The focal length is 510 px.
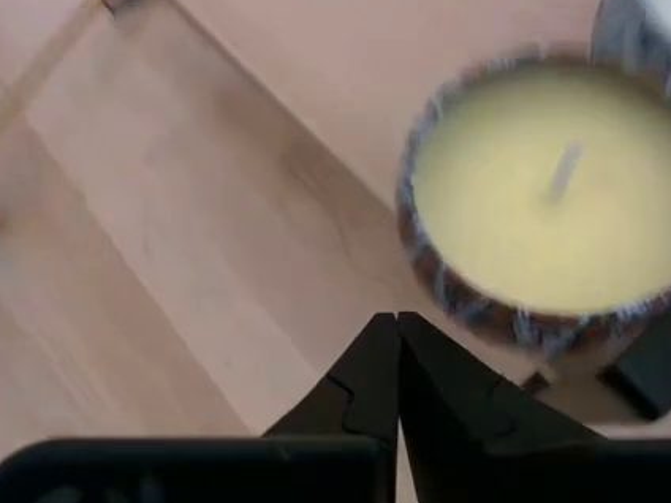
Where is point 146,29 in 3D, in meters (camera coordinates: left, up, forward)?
(0.143, 0.169, 0.389)

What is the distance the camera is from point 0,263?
338mm

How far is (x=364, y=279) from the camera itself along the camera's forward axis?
291 millimetres

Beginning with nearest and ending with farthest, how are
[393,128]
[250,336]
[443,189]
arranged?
[443,189] → [393,128] → [250,336]

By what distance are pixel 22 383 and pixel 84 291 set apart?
63 mm

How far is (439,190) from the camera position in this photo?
4.15 inches

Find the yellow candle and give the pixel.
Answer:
(562, 190)

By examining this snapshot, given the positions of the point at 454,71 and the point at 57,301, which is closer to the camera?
the point at 454,71

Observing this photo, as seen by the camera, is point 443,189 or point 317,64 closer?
point 443,189

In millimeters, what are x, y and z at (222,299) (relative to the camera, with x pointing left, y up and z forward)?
(66, -28, 302)

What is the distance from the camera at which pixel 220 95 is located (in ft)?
1.16

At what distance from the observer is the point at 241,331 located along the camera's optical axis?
293 mm

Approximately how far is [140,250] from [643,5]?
291mm

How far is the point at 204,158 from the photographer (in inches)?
13.29

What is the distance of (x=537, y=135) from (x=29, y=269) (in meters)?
0.33

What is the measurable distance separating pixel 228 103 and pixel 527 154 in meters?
0.28

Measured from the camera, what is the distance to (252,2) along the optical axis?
6.95 inches

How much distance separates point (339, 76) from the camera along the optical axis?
15.9 cm
